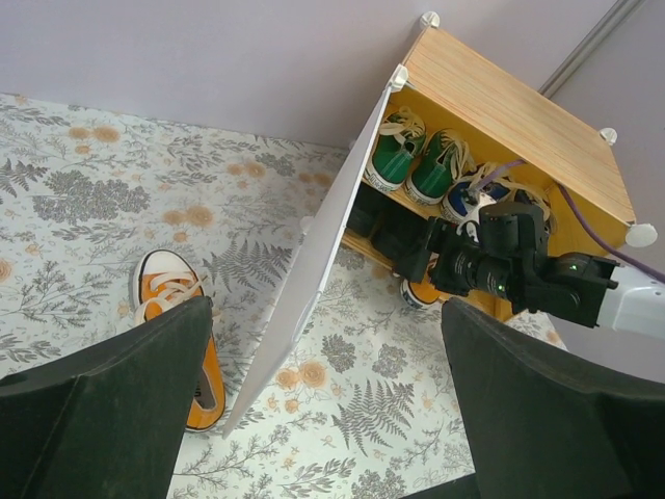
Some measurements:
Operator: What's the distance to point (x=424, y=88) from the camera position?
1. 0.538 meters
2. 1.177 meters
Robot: 1
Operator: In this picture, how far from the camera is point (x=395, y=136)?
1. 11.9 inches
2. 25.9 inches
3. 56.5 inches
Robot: 2
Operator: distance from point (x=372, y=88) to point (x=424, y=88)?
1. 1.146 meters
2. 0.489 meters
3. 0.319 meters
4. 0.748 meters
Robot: 3
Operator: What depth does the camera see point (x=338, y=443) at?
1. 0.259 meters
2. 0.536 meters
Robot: 2
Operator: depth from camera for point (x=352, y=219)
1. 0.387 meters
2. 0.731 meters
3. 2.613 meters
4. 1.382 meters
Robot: 2
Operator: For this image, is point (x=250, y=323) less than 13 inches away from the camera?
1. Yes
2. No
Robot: 2
